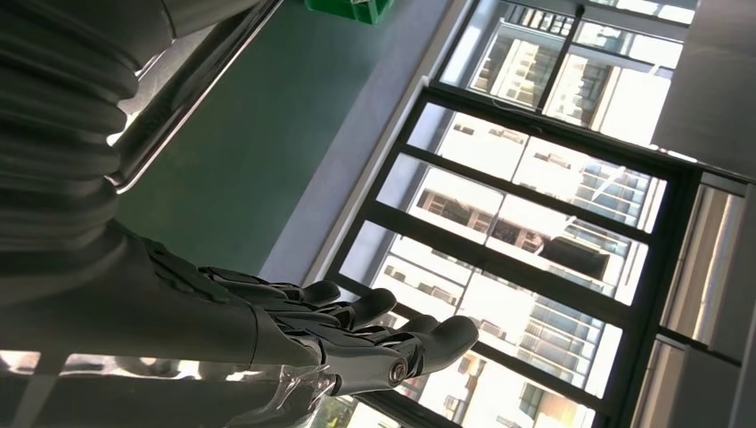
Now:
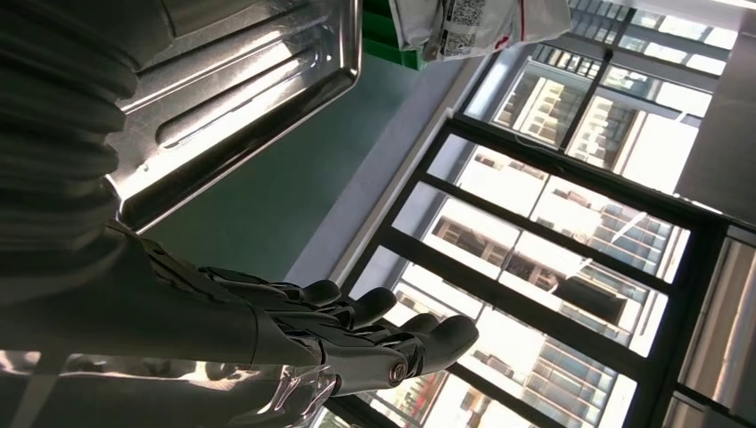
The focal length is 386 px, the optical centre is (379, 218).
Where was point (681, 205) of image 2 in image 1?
[658, 156]
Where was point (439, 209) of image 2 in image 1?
[423, 180]
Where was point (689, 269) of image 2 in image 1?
[667, 219]
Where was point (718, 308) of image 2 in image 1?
[695, 253]
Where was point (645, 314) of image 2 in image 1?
[627, 266]
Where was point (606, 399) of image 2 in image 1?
[595, 350]
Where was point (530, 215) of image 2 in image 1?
[511, 179]
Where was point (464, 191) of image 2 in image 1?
[446, 159]
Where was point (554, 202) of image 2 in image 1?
[535, 166]
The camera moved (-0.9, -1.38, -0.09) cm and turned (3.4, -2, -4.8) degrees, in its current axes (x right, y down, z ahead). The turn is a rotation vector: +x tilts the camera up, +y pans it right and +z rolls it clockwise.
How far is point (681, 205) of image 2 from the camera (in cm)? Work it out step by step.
Same point in image 1: (658, 156)
Lens distortion: small
With the camera's turn undone = (658, 156) rotated by (-3.4, 2, 4.8) degrees = (681, 202)
Parallax in y = 202 - 205 = -3 px, too small to triangulate
Estimated depth ≈ 254.2 cm
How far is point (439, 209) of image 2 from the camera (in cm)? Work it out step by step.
Same point in image 1: (423, 180)
Lens distortion: small
With the camera's turn undone = (423, 180) rotated by (-3.4, 2, 4.8) degrees = (439, 207)
Parallax in y = 207 - 209 = -2 px, too small to triangulate
Estimated depth ≈ 290.4 cm
